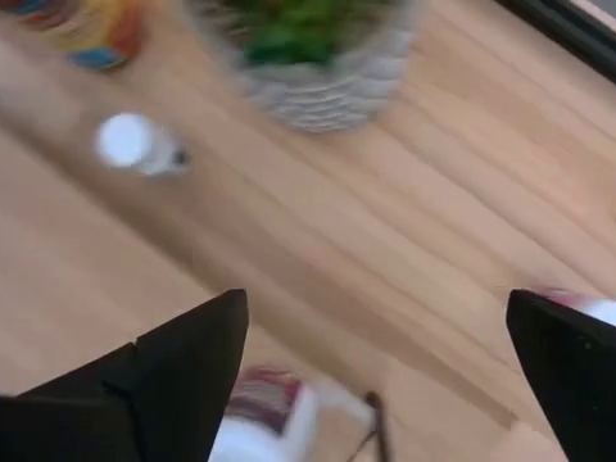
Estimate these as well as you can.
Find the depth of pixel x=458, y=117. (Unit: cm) About 31.9 cm
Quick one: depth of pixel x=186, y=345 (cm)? About 7.5 cm
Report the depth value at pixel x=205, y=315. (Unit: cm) About 8.8 cm
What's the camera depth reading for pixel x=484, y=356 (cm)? About 31.1 cm
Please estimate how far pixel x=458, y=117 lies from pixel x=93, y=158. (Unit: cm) About 29.7 cm
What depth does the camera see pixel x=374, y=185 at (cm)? About 32.6 cm
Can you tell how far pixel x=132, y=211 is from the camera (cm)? About 34.8 cm
